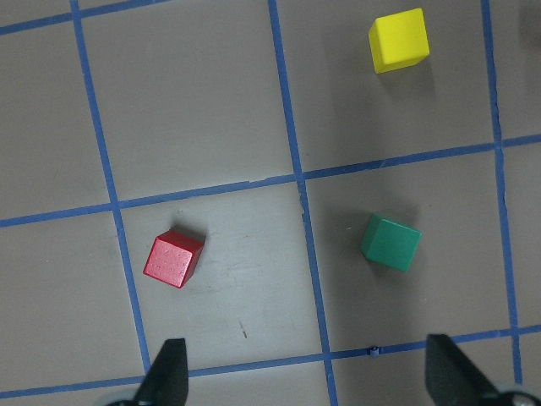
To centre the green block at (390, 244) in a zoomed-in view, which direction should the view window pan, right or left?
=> right
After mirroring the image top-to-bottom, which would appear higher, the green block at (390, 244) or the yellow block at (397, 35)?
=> the green block
